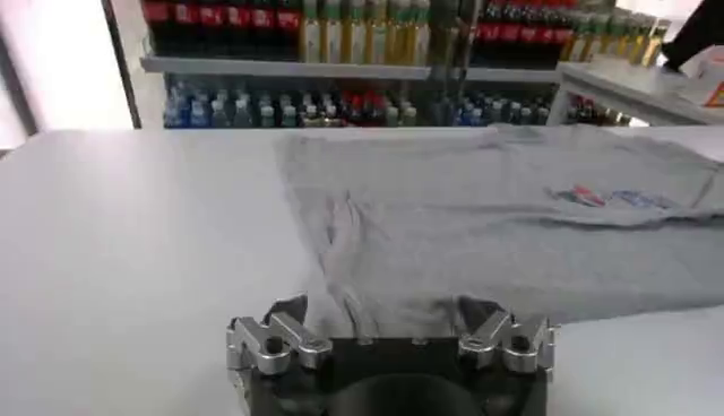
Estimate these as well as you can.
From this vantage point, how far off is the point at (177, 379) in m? about 0.195 metres
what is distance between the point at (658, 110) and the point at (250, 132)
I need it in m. about 0.983 metres
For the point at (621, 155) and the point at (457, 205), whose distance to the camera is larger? the point at (621, 155)
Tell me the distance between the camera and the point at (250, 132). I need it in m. about 0.484 metres
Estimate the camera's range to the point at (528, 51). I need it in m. about 1.333 metres
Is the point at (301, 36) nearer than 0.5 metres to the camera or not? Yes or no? no
